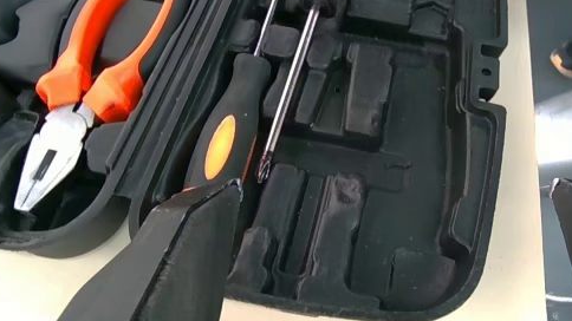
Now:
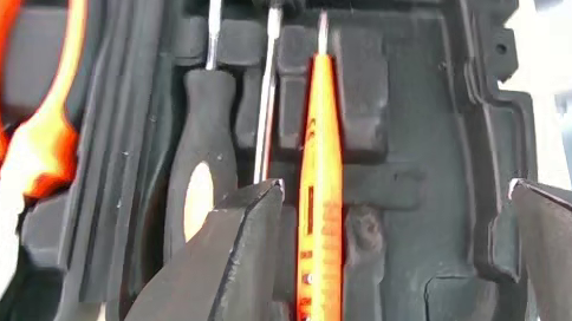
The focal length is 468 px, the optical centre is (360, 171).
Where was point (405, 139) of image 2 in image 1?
[400, 137]
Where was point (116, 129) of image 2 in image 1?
[173, 82]
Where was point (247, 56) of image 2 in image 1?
[284, 50]
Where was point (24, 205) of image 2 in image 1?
[92, 123]
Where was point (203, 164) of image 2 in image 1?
[231, 117]
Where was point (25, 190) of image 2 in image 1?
[96, 112]
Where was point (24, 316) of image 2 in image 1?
[69, 202]
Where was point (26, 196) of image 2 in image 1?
[96, 116]
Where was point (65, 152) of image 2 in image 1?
[133, 92]
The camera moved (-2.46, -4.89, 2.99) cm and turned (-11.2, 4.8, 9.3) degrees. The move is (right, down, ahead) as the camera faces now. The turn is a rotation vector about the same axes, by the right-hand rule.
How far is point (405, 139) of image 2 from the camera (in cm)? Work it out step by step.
In image 1: (400, 137)
Lens distortion: small
Without the rotation = (400, 137) rotated by (11.2, -4.8, -9.3) degrees = (348, 40)
Shift in y = 40 - 139 = -99 px
Pixels from centre = 40 - 171 = -131 px
Depth = (focal length * move down - pixels from centre * move ahead) / shift = (468 * (-4.89) - (-131) * 2.99) / (-99) = (-2288.52 - (-391.69)) / (-99) = -1896.83 / (-99) = 19.2 cm
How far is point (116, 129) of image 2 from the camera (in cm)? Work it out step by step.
In image 1: (173, 82)
Lens distortion: small
Without the rotation = (173, 82) rotated by (11.2, -4.8, -9.3) degrees = (93, 16)
Shift in y = 16 - 129 = -113 px
Pixels from centre = 16 - 171 = -155 px
Depth = (focal length * move down - pixels from centre * move ahead) / shift = (468 * (-4.89) - (-155) * 2.99) / (-113) = (-2288.52 - (-463.45)) / (-113) = -1825.07 / (-113) = 16.2 cm
